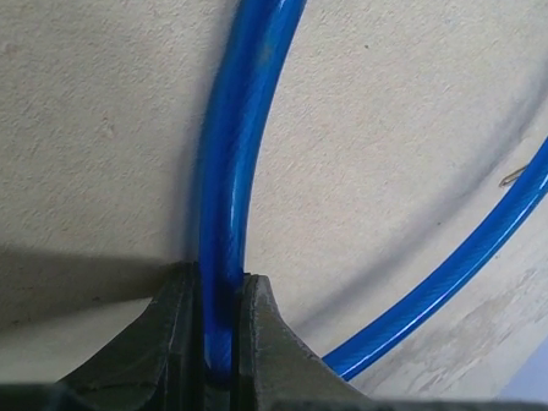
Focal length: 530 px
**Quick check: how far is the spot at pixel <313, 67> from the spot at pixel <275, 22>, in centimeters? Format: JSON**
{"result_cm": 2.5}

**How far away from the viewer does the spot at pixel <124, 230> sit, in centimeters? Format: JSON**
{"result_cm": 12.6}

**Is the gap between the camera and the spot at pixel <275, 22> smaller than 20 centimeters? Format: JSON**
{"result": true}

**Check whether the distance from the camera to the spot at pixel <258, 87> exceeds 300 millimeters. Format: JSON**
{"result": false}

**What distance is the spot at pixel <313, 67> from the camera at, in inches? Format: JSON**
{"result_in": 5.3}

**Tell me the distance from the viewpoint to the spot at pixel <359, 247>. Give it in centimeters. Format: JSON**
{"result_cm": 20.4}

